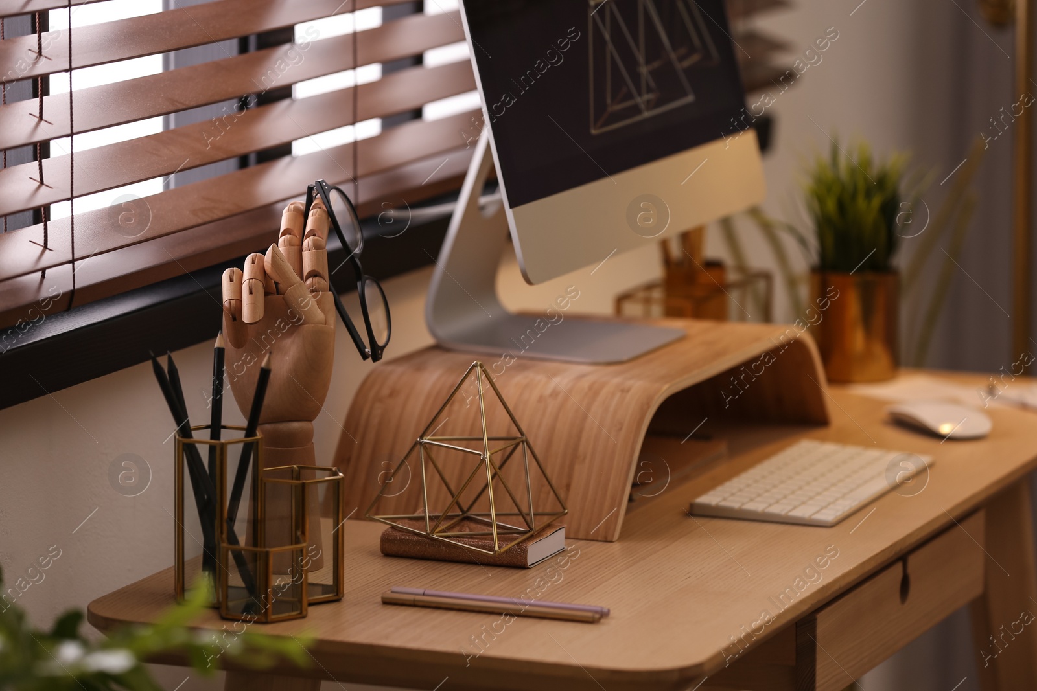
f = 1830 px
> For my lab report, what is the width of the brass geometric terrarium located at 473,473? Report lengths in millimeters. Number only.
128
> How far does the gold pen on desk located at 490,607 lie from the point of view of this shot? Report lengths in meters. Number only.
1.269
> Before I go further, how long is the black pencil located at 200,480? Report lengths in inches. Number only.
7.2
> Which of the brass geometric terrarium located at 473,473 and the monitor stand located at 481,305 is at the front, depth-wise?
brass geometric terrarium
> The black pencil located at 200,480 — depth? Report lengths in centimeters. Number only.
126.6
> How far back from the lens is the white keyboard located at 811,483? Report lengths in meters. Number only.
1.541
